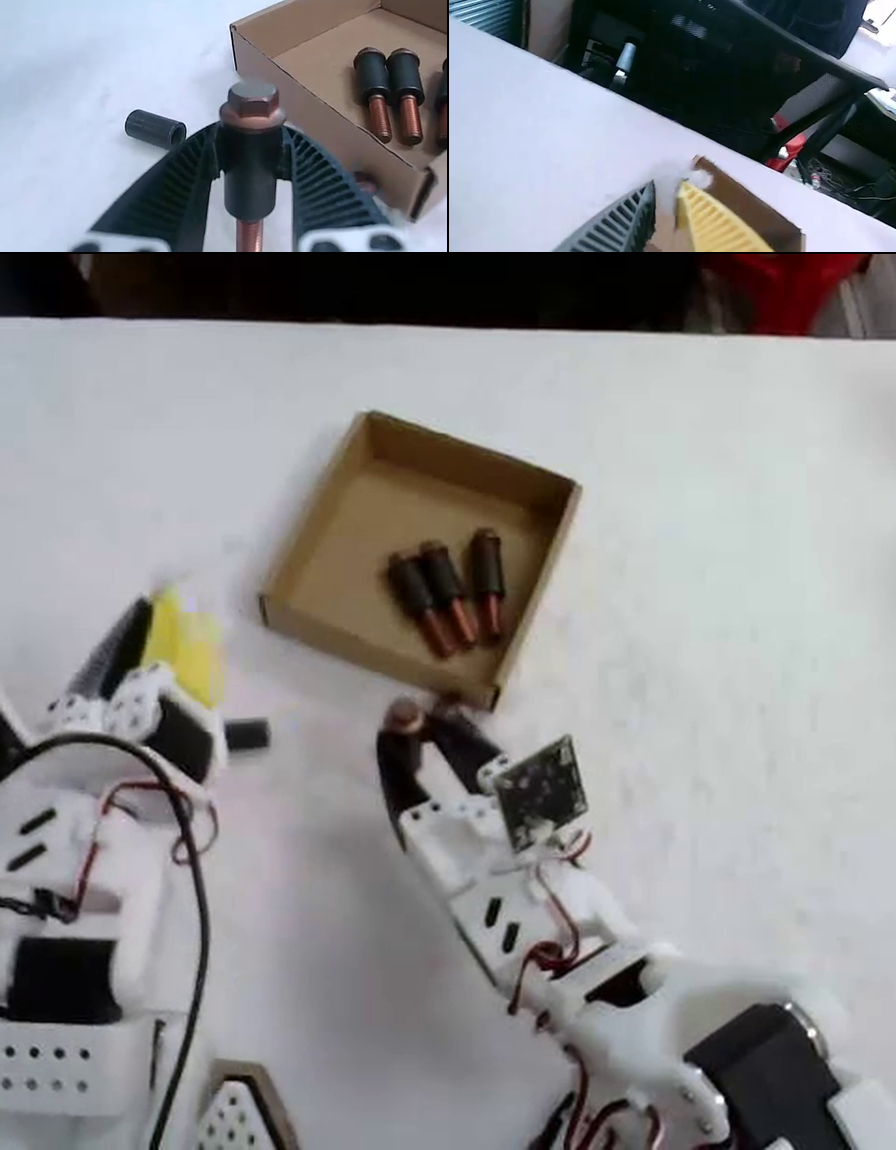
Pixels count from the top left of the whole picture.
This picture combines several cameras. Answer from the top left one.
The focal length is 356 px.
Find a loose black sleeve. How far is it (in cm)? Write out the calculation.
Pixel: (154, 128)
Endpoints: (150, 143), (160, 116)
Size in the image = √((160 − 150)² + (143 − 116)²) = 29 px
Real size ≈ 1.8 cm
Distance from the camera = focal length × real size / size in the image = 356 × 1.8 / 29 = 22.1 cm
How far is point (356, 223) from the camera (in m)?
0.086
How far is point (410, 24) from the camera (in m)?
0.309
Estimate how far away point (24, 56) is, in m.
0.326
